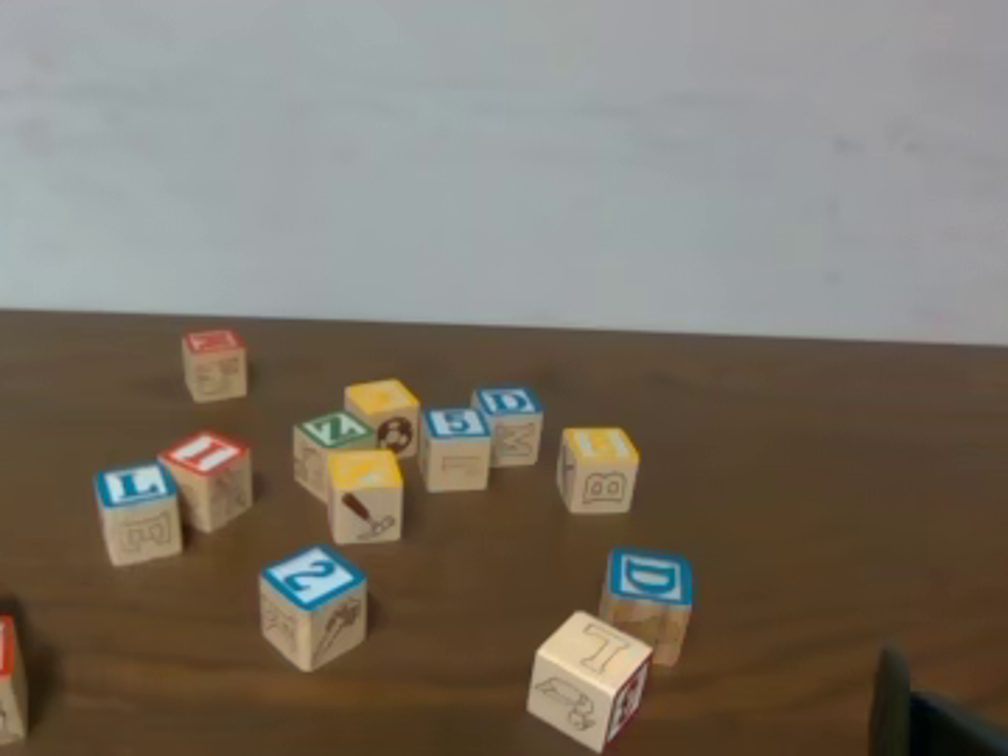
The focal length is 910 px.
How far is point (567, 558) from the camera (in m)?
0.407
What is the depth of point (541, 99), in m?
0.554
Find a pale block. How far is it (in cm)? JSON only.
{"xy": [589, 681], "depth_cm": 30.3}
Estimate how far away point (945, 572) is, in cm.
41.0
